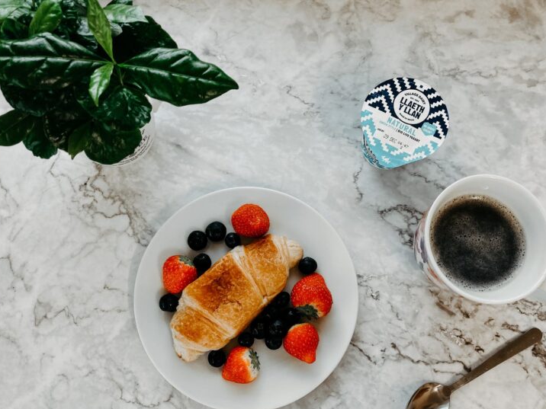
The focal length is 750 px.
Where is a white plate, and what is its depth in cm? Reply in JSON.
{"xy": [277, 362], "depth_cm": 61.1}
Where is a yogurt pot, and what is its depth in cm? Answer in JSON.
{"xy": [402, 123], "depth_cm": 60.8}
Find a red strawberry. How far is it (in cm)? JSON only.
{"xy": [312, 296], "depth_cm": 59.4}
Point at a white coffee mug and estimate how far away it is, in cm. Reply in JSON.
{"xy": [532, 243], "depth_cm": 58.5}
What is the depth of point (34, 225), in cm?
65.1
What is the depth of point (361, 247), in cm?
64.4
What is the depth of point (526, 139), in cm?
65.6
